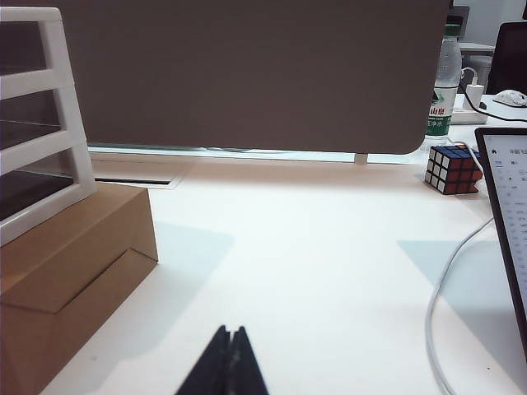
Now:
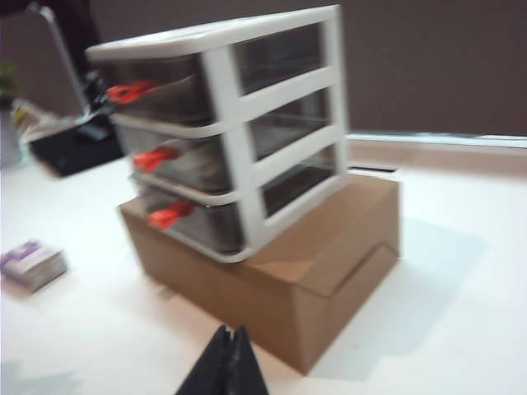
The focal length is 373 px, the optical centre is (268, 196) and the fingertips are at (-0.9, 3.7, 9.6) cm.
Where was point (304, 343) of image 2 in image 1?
[19, 368]
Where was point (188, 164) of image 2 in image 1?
out of view
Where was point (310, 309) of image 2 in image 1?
[27, 327]
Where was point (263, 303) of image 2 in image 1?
out of view
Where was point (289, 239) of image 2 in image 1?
[7, 253]
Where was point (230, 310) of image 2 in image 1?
out of view
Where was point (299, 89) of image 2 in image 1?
[9, 88]
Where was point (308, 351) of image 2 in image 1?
[28, 376]
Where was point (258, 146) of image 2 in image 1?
out of view
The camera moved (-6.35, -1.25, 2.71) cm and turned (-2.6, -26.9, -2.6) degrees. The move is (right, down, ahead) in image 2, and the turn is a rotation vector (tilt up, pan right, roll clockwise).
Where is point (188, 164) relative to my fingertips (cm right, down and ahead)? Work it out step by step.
Same point in image 1: out of view, so can't triangulate
Estimated depth ≈ 26.9 cm
Right of the camera = (x − centre x) × depth ÷ focal length = (188 − 268) × 26.9 ÷ 373 = -5.8 cm
Down from the camera = (y − centre y) × depth ÷ focal length = (164 − 196) × 26.9 ÷ 373 = -2.3 cm
Offset = (right, down, depth) − fingertips = (-5.8, -2.3, 26.9) − (-0.9, 3.7, 9.6) = (-4.9, -6.0, 17.3) cm
Is that point where the fingertips would close? no
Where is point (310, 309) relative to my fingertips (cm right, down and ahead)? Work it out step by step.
Same point in image 1: (27, 327)
Lens distortion: small
With the camera's turn undone = (27, 327) rotated by (2.6, 26.9, 2.6) degrees = (226, 284)
Disparity in x = 226 − 310 = -84 px
Pixels from centre = 226 − 268 = -42 px
Depth = (focal length × move right − pixels from centre × move ahead) ÷ disparity = (373 × (-6.35) − (-42) × 2.71) ÷ (-84) = (-2368.55 − (-113.82)) ÷ (-84) = -2254.73 ÷ (-84) = 26.8 cm
Right of the camera = (x − centre x) × depth ÷ focal length = (310 − 268) × 26.8 ÷ 373 = 3.0 cm
Down from the camera = (y − centre y) × depth ÷ focal length = (309 − 196) × 26.8 ÷ 373 = 8.1 cm
Offset = (right, down, depth) − fingertips = (3.0, 8.1, 26.8) − (-0.9, 3.7, 9.6) = (3.9, 4.4, 17.2) cm
Is that point where the fingertips would close? no
